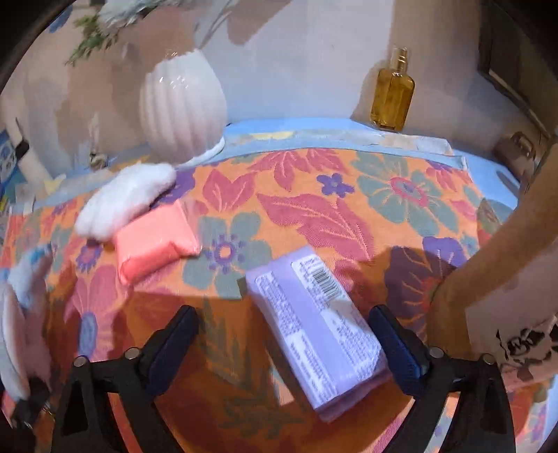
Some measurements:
(1) Depth estimate for the spot at pixel (211,150), please.
Solution: Looks like 19.8 cm.
(2) Order the spot at pixel (292,280) and the spot at pixel (411,248) by distance to the camera: which is closest?
Solution: the spot at pixel (292,280)
(3) I'd like the distance from the camera to the spot at pixel (248,409).
Solution: 8.4 cm, roughly.
(4) How far is the spot at pixel (236,317) to the spot at pixel (239,187)?
Solution: approx 10.4 cm
(5) Quick one: depth of the spot at pixel (239,187)?
Solution: That's 16.8 cm.
(6) Along the viewing direction, how far away is the spot at pixel (236,317)?
Solution: It's about 11.2 cm away.
(7) please estimate depth for the spot at pixel (306,278)
Solution: About 10.5 cm from the camera.
